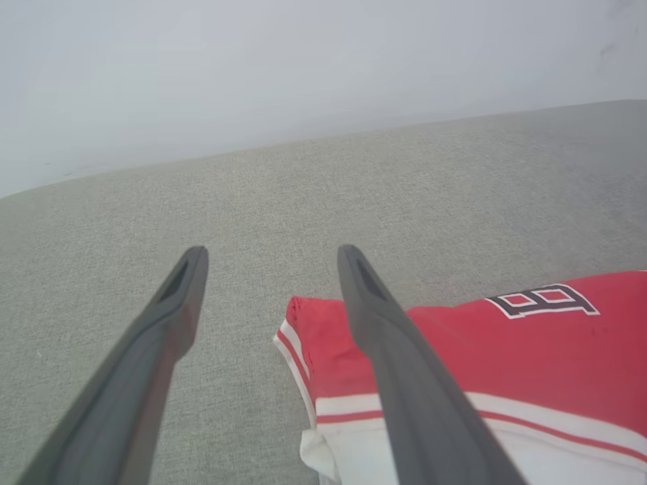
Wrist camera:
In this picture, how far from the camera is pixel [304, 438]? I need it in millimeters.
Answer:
187
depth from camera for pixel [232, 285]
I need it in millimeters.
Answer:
261
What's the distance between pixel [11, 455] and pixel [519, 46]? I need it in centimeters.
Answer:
87.5
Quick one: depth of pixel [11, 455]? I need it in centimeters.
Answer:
17.4
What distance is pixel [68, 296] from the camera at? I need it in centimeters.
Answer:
25.2
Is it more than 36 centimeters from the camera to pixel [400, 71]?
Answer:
yes
